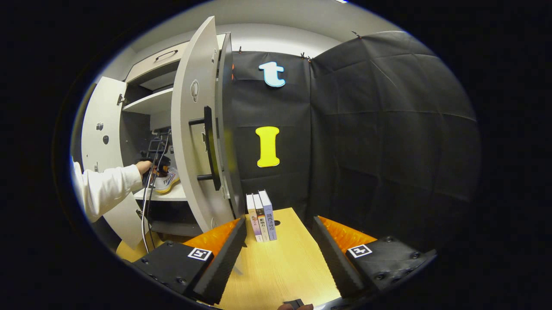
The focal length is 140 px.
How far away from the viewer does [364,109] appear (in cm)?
59.7

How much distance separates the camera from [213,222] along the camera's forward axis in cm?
21.8

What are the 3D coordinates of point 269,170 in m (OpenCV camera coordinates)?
(-0.055, 0.100, 1.012)

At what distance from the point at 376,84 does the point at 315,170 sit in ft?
2.712

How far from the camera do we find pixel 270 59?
34.01 inches

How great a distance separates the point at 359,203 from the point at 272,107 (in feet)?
3.044

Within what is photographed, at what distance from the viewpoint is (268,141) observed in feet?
3.179

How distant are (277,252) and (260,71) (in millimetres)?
1294

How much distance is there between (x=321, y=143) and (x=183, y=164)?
3.097 ft

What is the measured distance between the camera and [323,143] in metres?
0.960

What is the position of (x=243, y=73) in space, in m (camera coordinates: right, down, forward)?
(-0.246, -0.708, 0.818)

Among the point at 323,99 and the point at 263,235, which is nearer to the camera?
the point at 263,235

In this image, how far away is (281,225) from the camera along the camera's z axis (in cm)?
71.6

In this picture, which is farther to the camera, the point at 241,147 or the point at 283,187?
the point at 283,187

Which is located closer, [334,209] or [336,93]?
[336,93]

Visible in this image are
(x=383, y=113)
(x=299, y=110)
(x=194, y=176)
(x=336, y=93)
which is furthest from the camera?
(x=299, y=110)

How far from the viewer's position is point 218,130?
389 millimetres

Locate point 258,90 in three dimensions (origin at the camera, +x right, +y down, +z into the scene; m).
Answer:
(-0.134, -0.553, 0.877)

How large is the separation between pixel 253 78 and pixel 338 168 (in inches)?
37.19

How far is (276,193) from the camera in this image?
1071 mm

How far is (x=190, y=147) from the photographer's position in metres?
0.179

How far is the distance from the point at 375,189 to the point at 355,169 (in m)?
0.185

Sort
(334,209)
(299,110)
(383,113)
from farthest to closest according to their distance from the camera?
(299,110)
(334,209)
(383,113)
